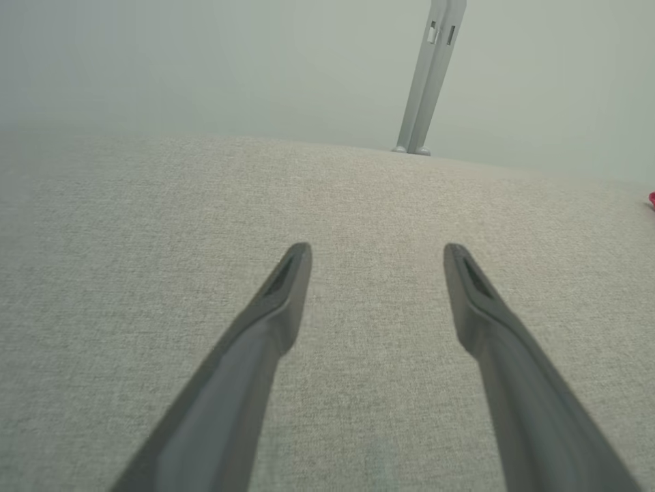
Depth to the spot at pixel (86, 77), please.
About 58.3 centimeters.
Do you think the spot at pixel (300, 197) or the spot at pixel (571, 71) is closer to the camera?
The spot at pixel (300, 197), I think.
Distance of the spot at pixel (402, 104) relative to the spot at pixel (163, 162)?
52.4 centimeters
Are the camera and the spot at pixel (179, 471) separated by more than 4.3 centimeters? True or false?
True.
Distance of the spot at pixel (163, 162) from camera < 23 centimeters? True or false?
False.
What is the distance between the camera and the spot at pixel (402, 104)?
Roughly 67.6 centimeters from the viewpoint.
Let me check the distance from the spot at pixel (179, 471) to the spot at pixel (300, 197).
About 24.4 centimeters apart.
